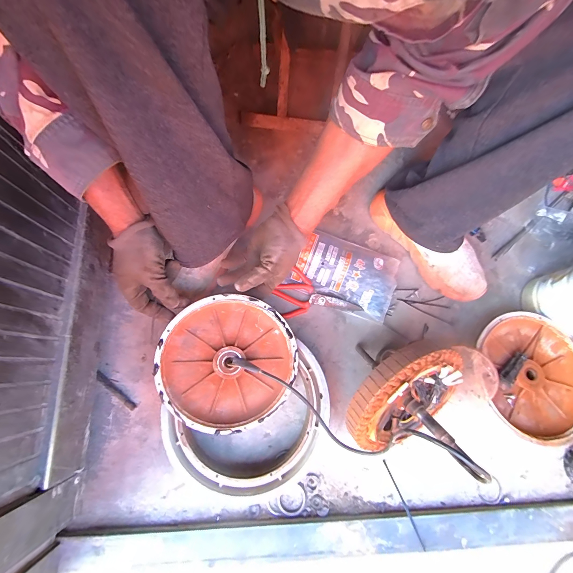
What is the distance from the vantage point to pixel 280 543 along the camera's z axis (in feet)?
1.316

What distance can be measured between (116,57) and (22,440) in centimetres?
41.2

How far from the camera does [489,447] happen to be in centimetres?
48.9

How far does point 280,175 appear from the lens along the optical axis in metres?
0.616

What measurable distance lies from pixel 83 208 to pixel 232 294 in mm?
283

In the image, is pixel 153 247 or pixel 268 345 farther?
pixel 268 345

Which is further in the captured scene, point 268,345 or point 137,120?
point 268,345

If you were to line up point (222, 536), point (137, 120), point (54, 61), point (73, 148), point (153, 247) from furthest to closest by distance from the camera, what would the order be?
point (222, 536) → point (153, 247) → point (73, 148) → point (137, 120) → point (54, 61)

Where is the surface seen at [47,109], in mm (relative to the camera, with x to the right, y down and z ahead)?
(-219, -162, 251)

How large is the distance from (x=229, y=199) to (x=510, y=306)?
0.575m

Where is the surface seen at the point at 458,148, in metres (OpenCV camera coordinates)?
(0.242, -0.195, 0.386)

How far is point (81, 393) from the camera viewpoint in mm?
407

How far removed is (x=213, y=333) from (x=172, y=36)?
0.358 m

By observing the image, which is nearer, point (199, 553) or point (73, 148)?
point (73, 148)

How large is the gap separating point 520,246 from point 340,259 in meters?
0.407

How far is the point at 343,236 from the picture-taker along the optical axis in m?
0.585

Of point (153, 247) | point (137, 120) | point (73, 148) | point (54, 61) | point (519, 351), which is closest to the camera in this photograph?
point (54, 61)

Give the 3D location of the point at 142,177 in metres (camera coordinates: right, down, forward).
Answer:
(-0.138, -0.105, 0.263)

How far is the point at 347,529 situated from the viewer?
1.363ft

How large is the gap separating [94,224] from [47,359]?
223 millimetres

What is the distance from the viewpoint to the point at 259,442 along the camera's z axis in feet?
1.518

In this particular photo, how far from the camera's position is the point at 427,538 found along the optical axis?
1.371 feet

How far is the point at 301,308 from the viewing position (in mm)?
527
